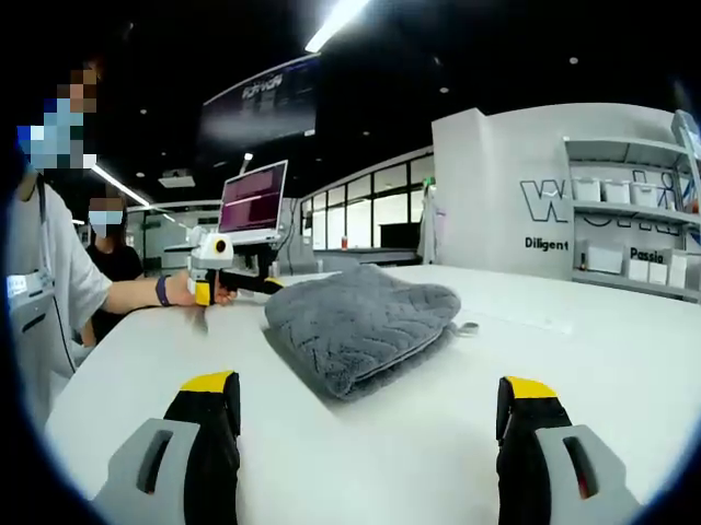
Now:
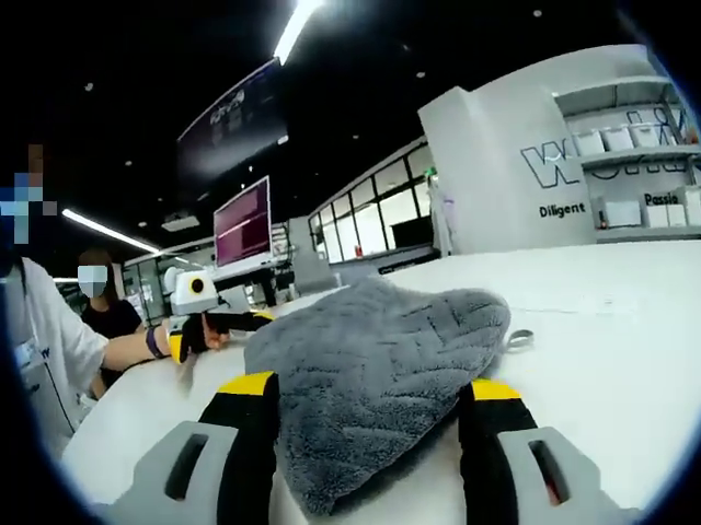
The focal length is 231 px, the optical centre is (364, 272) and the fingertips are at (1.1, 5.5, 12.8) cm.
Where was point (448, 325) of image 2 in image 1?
[420, 302]
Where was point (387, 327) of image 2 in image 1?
[382, 297]
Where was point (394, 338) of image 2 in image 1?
[387, 303]
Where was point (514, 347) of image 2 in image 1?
[464, 332]
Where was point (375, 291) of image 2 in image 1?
[376, 276]
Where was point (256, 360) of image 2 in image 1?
[279, 313]
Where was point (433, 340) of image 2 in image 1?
[410, 308]
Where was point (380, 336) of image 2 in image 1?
[378, 301]
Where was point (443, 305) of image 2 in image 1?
[419, 291]
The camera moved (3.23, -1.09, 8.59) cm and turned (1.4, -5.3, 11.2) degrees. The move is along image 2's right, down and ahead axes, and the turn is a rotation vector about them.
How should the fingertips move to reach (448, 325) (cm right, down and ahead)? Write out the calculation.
In image 1: (420, 302)
Lens distortion: too large to triangulate
Depth ≈ 14.3 cm
Right of the camera ≈ 5.6 cm
Down from the camera ≈ 3.5 cm
Offset = (right, down, depth) - fingertips = (5.6, 3.5, 14.3) - (1.1, 5.5, 12.8) = (4.5, -2.0, 1.5) cm
Between the fingers? no
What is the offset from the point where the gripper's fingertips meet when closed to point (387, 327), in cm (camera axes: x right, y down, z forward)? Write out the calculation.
In image 1: (382, 297)
Lens distortion: small
Corrected for the turn = (382, 297) rotated by (-1.4, 5.3, -11.2) degrees = (409, 297)
Disparity in y = 297 - 327 = -30 px
Pixels from centre = 297 - 272 = 25 px
Depth = (focal length × move down - pixels from centre × move ahead) / disparity = (231 × (-1.09) - 25 × 8.59) / (-30) = (-251.79 - 214.75) / (-30) = -466.54 / (-30) = 15.6 cm
Right of the camera = (x - centre x) × depth / focal length = (387 - 364) × 15.6 / 231 = 1.6 cm
Down from the camera = (y - centre y) × depth / focal length = (327 - 272) × 15.6 / 231 = 3.7 cm
Offset = (right, down, depth) - fingertips = (1.6, 3.7, 15.6) - (1.1, 5.5, 12.8) = (0.5, -1.8, 2.8) cm
Between the fingers? no
